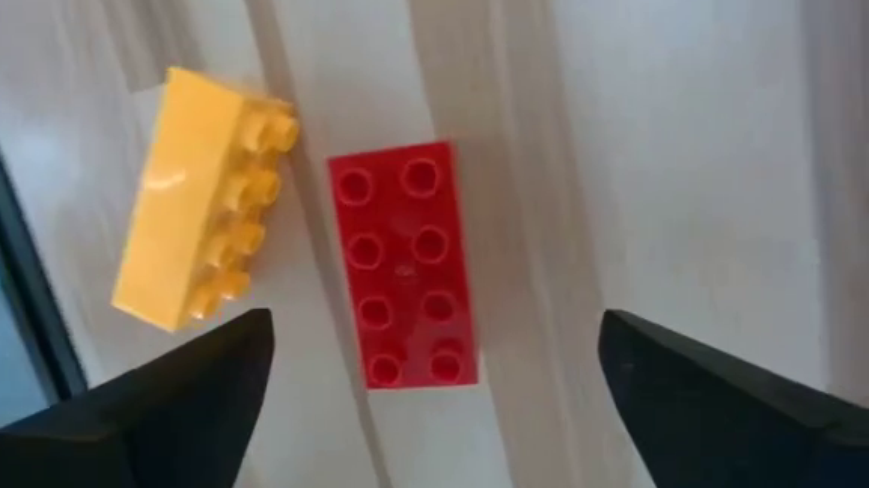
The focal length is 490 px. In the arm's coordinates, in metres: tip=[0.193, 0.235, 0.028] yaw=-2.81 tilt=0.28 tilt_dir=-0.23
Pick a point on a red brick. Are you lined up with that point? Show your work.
Red brick: at (402, 265)
Going straight down, the gripper lands at: (447, 316)
Offset right in the picture ~ -0.011 m
Offset up in the picture ~ 0.012 m
Picture right, in the arm's axes = (cos(yaw), sin(yaw)) = (cos(-2.81), sin(-2.81)) = (-0.946, -0.326)
Picture up, in the arm's axes = (-sin(yaw), cos(yaw)) = (0.326, -0.946)
Move = offset right * picture right + offset up * picture up = -0.011 * (-0.946, -0.326) + 0.012 * (0.326, -0.946) = (0.014, -0.008) m
Goal = tip + move = (0.193, 0.235) + (0.014, -0.008) = (0.207, 0.227) m
Length of the move = sqrt(0.014**2 + (-0.008)**2) = 0.016 m
Lined up (within 0.02 m)? 0.016 < 0.02, so yes
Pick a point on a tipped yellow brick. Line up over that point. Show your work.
Tipped yellow brick: at (192, 201)
Going straight down, the gripper lands at: (447, 316)
Offset right in the picture ~ -0.057 m
Offset up in the picture ~ 0.027 m
Picture right, in the arm's axes = (cos(yaw), sin(yaw)) = (cos(-2.81), sin(-2.81)) = (-0.946, -0.326)
Picture up, in the arm's axes = (-sin(yaw), cos(yaw)) = (0.326, -0.946)
Move = offset right * picture right + offset up * picture up = -0.057 * (-0.946, -0.326) + 0.027 * (0.326, -0.946) = (0.063, -0.007) m
Goal = tip + move = (0.193, 0.235) + (0.063, -0.007) = (0.256, 0.228) m
Length of the move = sqrt(0.063**2 + (-0.007)**2) = 0.063 m
Lined up already (within 0.02 m)? 0.063 >= 0.02, so no
